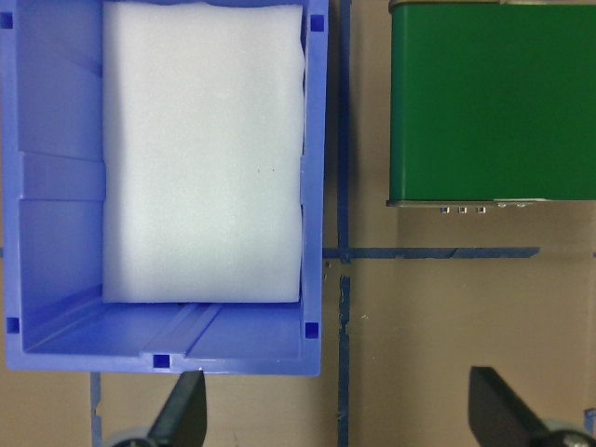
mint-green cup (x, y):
Not in the image
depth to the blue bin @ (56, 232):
30.5 centimetres
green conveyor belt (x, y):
(494, 103)
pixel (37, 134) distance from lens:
28.3 centimetres
